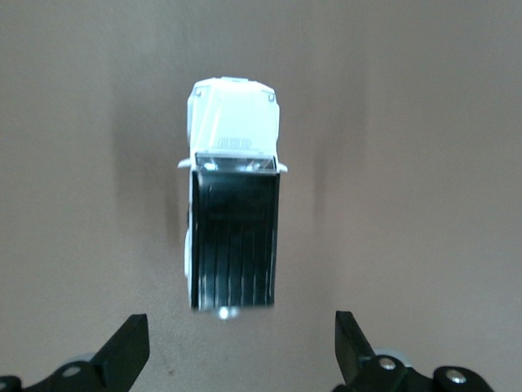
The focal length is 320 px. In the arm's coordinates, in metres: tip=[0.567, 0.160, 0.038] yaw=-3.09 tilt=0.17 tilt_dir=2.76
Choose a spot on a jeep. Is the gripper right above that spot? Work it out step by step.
Jeep: pixel (235, 212)
Where the gripper would land: (236, 280)
Gap right in the picture ~ -0.003 m
Gap up in the picture ~ 0.059 m
Picture right, in the arm's axes = (cos(yaw), sin(yaw)) = (cos(-3.09), sin(-3.09)) = (-0.999, -0.052)
Picture up, in the arm's axes = (-sin(yaw), cos(yaw)) = (0.052, -0.999)
Move = gap right * picture right + gap up * picture up = -0.003 * (-0.999, -0.052) + 0.059 * (0.052, -0.999) = (0.006, -0.059) m
Goal = tip + move = (0.567, 0.160) + (0.006, -0.059) = (0.573, 0.101) m
Length of the move = sqrt(0.006**2 + (-0.059)**2) = 0.059 m
Lined up (within 0.02 m)? 0.059 >= 0.02, so no
